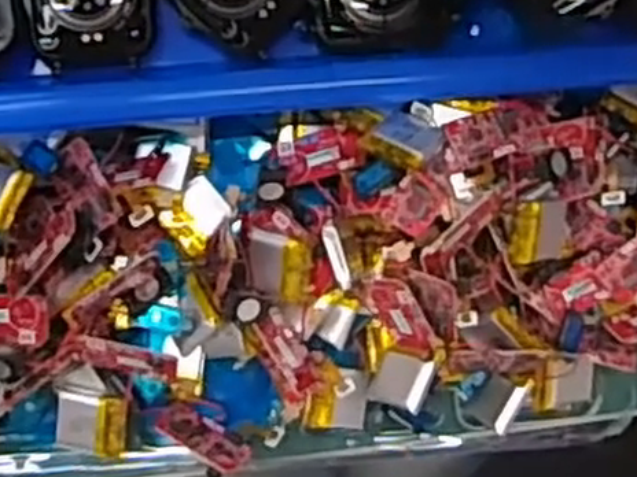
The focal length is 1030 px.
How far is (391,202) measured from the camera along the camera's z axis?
11.74 inches

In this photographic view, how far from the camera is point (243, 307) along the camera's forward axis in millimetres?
288

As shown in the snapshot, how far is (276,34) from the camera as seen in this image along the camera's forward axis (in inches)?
12.04

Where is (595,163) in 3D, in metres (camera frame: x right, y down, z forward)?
(0.082, -0.022, 0.305)

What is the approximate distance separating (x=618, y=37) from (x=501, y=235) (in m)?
0.075

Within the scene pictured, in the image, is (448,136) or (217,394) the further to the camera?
(217,394)

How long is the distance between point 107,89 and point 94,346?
7.7 cm

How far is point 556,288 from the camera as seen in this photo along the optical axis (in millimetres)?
324

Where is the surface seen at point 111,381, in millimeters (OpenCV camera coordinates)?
(-61, 42, 308)

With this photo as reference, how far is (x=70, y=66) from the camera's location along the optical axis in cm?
30.5

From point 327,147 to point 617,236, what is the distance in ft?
0.312

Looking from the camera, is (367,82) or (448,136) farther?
(367,82)

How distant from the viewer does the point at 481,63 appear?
0.320m

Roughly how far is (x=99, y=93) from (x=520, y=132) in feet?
0.412

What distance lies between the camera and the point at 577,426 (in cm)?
32.2

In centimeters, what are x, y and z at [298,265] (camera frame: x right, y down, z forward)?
(-0.6, 0.8, 29.7)

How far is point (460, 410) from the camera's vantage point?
0.322 metres

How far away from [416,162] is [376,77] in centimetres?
4.7

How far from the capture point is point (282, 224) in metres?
0.304

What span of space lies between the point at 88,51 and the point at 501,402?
16.2 cm
